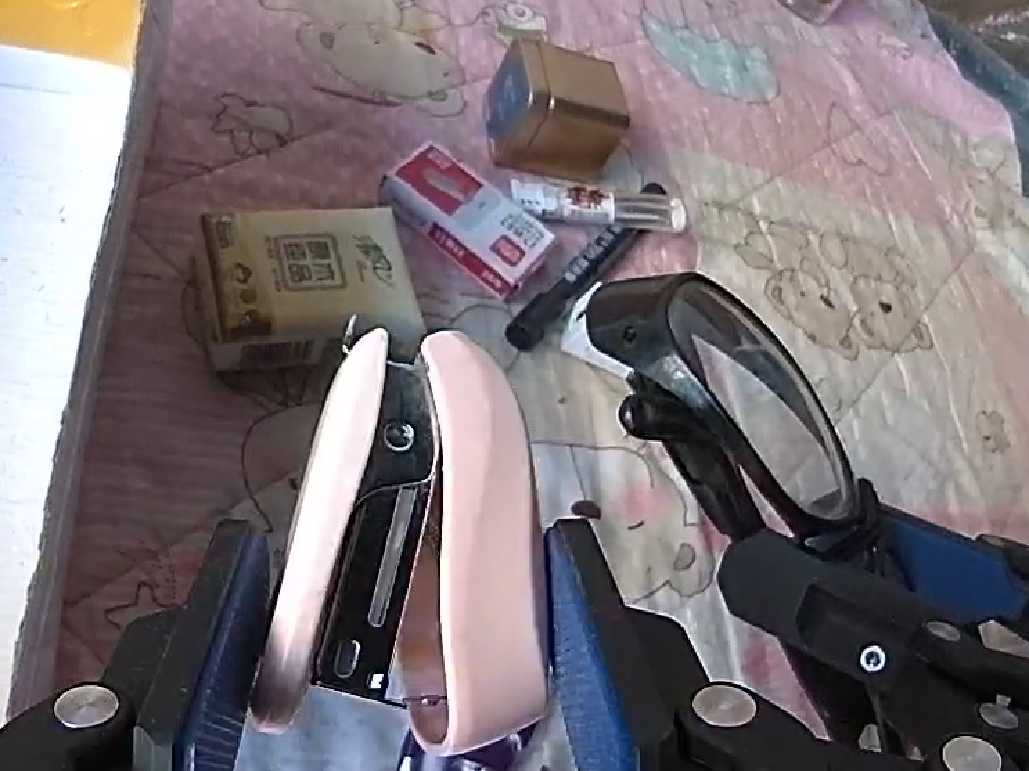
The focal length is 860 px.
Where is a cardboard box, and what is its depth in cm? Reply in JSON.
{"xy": [435, 194], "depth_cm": 35.1}
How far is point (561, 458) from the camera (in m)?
0.319
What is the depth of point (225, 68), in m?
0.374
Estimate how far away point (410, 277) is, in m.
0.318
